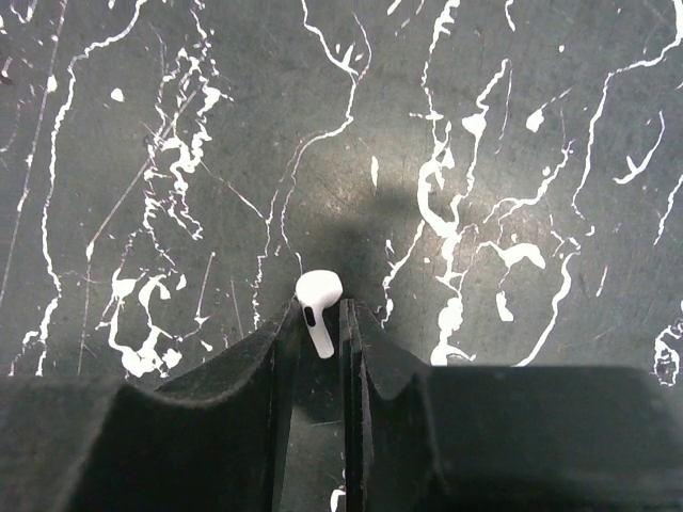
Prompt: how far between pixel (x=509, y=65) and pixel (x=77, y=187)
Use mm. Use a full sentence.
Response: Measured in 3D, the distance from pixel (x=509, y=65) to pixel (x=77, y=187) is 169 mm.

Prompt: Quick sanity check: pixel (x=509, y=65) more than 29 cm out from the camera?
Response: no

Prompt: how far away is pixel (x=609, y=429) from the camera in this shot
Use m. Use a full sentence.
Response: From the lens, pixel (x=609, y=429) is about 0.032 m away.

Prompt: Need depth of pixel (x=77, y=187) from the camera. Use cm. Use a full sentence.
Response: Along the camera's viewing axis, pixel (x=77, y=187) is 16.3 cm out.

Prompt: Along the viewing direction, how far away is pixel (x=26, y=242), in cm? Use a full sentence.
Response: Along the camera's viewing axis, pixel (x=26, y=242) is 16.6 cm out.

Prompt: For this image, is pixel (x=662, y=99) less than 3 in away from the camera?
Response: no

